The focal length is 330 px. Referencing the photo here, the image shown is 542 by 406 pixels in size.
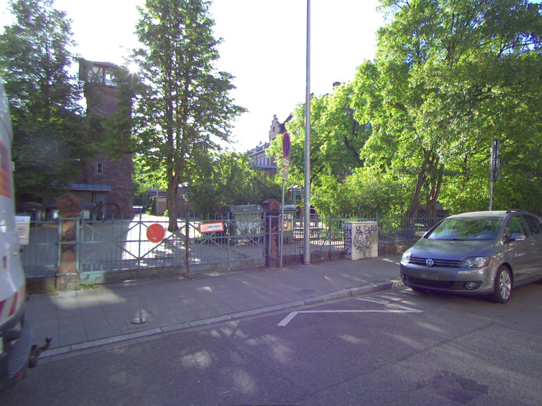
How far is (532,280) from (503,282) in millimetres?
2307

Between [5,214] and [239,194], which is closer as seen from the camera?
[5,214]

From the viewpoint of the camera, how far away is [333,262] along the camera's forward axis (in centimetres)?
887

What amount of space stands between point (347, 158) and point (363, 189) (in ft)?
80.9

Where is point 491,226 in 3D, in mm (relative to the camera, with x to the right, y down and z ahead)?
(4139, 418, 6313)

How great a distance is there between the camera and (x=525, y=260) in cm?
647

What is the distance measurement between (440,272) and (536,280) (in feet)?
10.9

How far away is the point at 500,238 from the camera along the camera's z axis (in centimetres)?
611

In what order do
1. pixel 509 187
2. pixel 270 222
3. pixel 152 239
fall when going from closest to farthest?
1. pixel 152 239
2. pixel 270 222
3. pixel 509 187

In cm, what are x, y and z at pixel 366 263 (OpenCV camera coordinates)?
(252, 154, 880)

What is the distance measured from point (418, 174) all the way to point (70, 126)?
18988 millimetres

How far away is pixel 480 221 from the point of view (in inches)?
333

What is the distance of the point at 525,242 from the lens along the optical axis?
654cm

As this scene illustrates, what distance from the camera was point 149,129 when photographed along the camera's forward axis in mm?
17415

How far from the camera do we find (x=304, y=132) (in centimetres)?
885

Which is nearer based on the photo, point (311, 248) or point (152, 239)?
point (152, 239)

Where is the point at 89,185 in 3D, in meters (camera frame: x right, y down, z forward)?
(-14.62, -1.32, 26.70)

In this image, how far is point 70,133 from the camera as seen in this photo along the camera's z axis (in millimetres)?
19445

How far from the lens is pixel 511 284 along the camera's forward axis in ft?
22.5

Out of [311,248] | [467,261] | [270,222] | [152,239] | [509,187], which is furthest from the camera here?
[509,187]

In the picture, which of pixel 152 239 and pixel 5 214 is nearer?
pixel 5 214

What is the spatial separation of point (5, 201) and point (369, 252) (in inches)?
351

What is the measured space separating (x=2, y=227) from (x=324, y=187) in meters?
12.3
